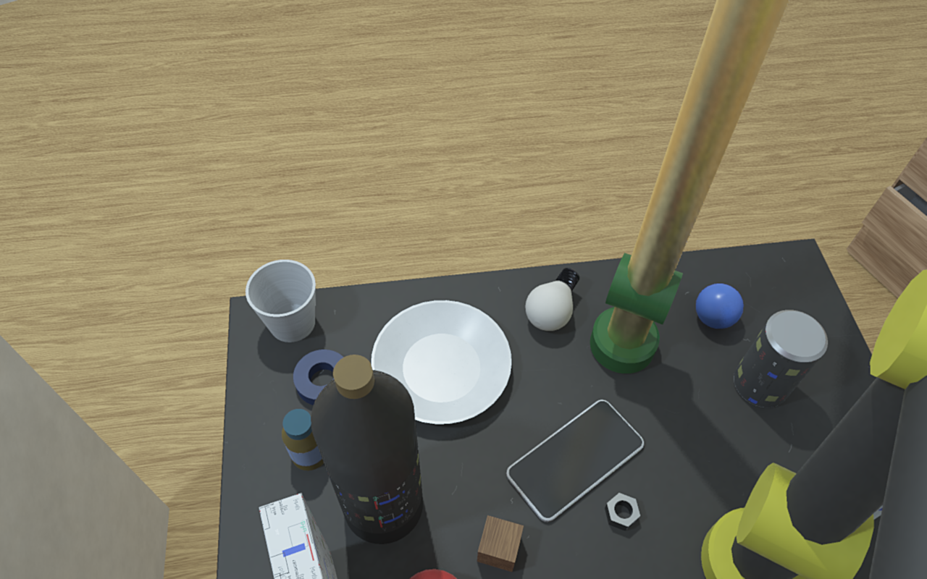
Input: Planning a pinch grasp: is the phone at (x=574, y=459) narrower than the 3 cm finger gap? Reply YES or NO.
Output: NO
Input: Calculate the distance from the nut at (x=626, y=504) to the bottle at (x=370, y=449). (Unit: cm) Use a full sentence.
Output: distance from the nut at (x=626, y=504) to the bottle at (x=370, y=449) is roughly 35.0 cm
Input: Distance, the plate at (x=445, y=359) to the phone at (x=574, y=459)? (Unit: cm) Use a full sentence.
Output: A string stretched from the plate at (x=445, y=359) to the phone at (x=574, y=459) would measure 19.8 cm.
